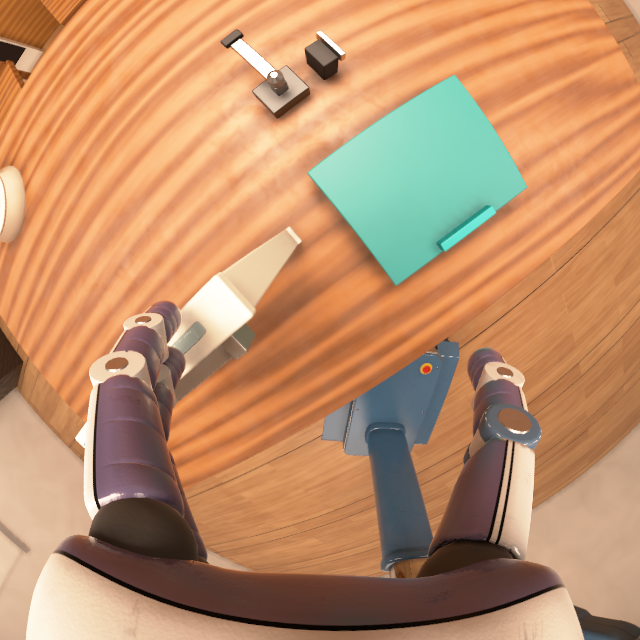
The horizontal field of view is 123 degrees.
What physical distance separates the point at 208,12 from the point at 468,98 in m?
0.415

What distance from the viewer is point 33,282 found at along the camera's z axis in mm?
440

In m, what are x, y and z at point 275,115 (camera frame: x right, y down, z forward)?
(-0.059, -0.269, 0.326)

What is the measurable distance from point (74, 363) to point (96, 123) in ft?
1.659

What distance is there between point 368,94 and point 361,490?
6.755 feet

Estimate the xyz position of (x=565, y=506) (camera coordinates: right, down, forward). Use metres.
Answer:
(2.364, 1.796, 1.765)

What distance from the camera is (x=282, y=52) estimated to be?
301 mm

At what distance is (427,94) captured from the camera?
0.899 ft

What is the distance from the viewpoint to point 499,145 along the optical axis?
0.291m

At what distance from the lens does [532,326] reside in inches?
50.48

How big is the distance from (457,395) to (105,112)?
174.3 cm

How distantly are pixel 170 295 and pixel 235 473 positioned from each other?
5.555 feet

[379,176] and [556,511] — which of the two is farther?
[556,511]

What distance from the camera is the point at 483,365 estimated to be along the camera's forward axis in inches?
4.41

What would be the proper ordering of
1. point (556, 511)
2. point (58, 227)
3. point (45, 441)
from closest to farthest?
1. point (58, 227)
2. point (45, 441)
3. point (556, 511)

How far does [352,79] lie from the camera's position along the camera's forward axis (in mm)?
317

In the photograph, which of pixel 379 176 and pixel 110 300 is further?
pixel 110 300

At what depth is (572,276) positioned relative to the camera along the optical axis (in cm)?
116.7

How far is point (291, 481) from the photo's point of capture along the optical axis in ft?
5.709

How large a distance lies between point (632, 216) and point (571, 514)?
2.589 meters

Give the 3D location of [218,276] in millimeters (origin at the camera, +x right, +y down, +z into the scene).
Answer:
(-49, -21, 137)

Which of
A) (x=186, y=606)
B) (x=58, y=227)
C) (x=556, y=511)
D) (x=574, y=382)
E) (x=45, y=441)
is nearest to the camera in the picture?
(x=186, y=606)

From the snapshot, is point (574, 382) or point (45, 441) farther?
point (45, 441)
